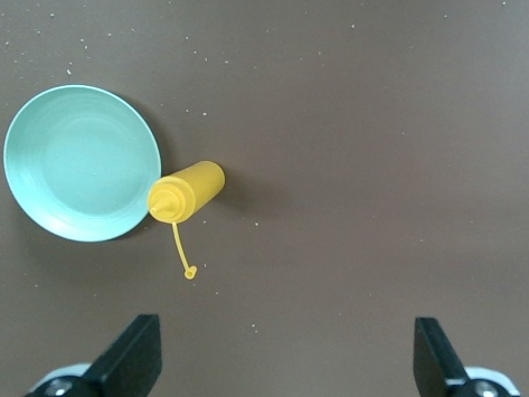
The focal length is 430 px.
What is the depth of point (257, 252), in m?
0.58
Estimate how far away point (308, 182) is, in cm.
56.2
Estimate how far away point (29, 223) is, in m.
0.58
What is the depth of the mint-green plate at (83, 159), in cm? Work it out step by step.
Real span ≈ 19.5 cm
Edges: (55, 232), (106, 92)
Apparent span = √((106 - 55)² + (232 - 92)²) = 149 px
Distance = focal length × real span / apparent span = 430 × 19.5 / 149 = 56.3 cm
